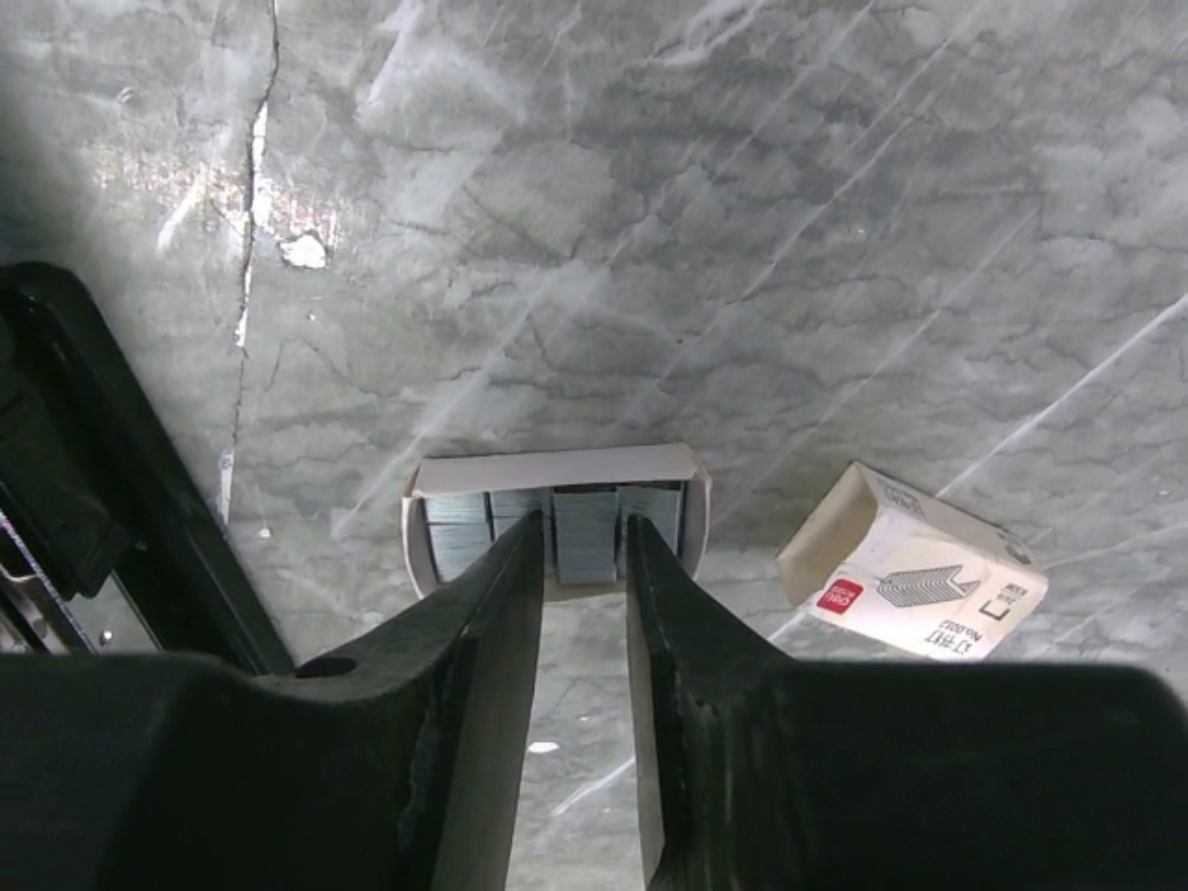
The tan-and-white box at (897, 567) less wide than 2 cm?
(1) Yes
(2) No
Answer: (2)
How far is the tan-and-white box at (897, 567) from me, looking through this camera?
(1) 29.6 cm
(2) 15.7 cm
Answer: (2)
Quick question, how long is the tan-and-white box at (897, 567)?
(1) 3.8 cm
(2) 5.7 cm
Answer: (2)
